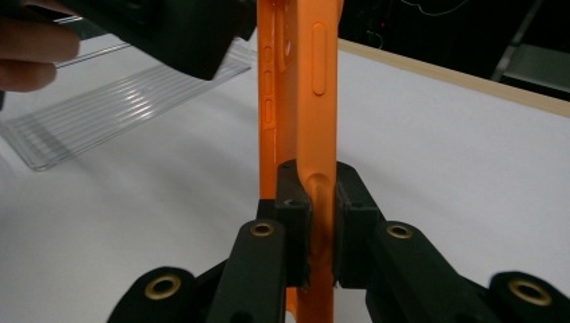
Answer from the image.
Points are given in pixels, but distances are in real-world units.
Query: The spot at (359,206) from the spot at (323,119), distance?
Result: Around 2.5 cm.
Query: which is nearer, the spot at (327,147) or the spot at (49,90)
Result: The spot at (327,147).
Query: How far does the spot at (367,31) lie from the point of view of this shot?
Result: Around 155.5 cm.
